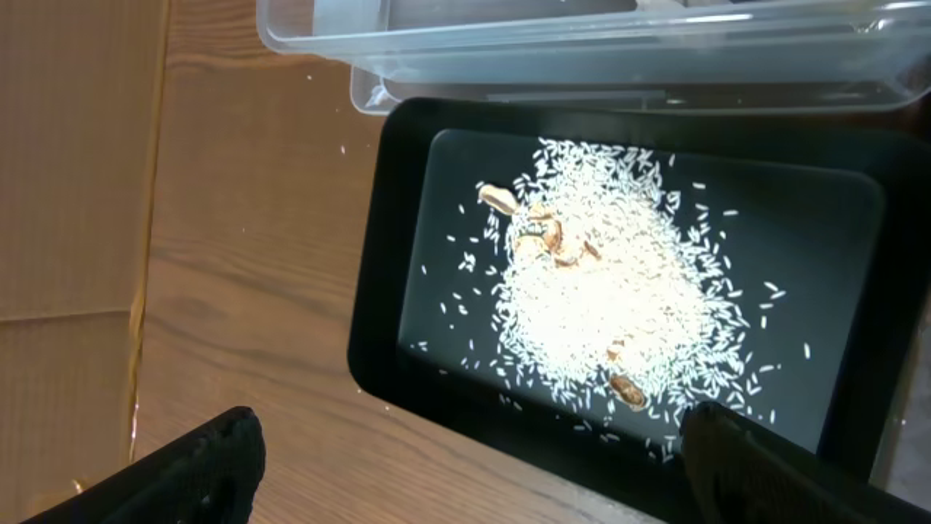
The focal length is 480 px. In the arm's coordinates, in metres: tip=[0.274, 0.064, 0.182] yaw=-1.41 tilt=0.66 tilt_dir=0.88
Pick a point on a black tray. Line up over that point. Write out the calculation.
Black tray: pixel (829, 187)
Where the gripper would land: (620, 330)
Gap right in the picture ≈ 0.095 m
Gap up in the picture ≈ 0.073 m
Picture right, in the arm's axes = (cos(yaw), sin(yaw)) = (cos(-1.41), sin(-1.41)) = (0.160, -0.987)
Picture up, in the arm's axes = (-sin(yaw), cos(yaw)) = (0.987, 0.160)
Move = gap right × picture right + gap up × picture up = 0.095 × (0.160, -0.987) + 0.073 × (0.987, 0.160) = (0.087, -0.082) m
Target = tip + move = (0.274, 0.064) + (0.087, -0.082) = (0.361, -0.018) m
Length of the move = √(0.087² + (-0.082)²) = 0.120 m
Already lined up (within 0.02 m)? 0.120 ≥ 0.02, so no
